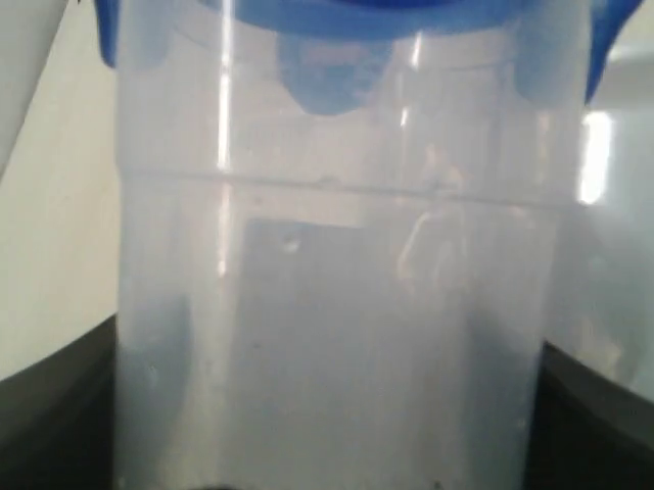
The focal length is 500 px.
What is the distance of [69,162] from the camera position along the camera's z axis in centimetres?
34.2

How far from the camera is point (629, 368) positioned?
138 millimetres

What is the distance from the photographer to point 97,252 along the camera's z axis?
295mm

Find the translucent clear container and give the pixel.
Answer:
[327, 307]

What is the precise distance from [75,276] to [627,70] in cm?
29.2

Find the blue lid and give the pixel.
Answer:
(337, 19)

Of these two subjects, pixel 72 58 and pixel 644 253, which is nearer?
pixel 644 253

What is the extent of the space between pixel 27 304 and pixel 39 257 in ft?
0.100

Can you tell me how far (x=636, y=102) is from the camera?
6.04 inches

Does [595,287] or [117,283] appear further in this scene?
[117,283]

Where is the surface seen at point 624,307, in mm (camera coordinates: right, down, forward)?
(84, 24, 143)

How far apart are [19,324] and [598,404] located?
1.107 feet

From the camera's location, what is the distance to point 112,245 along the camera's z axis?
0.289m

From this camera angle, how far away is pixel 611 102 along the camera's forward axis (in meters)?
0.157

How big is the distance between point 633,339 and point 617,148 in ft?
0.185

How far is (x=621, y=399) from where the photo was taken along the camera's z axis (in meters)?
0.076

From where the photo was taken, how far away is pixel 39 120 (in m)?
0.385

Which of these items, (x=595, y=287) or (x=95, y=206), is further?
(x=95, y=206)

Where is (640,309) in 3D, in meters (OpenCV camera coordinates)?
(0.087, 0.024, 0.141)
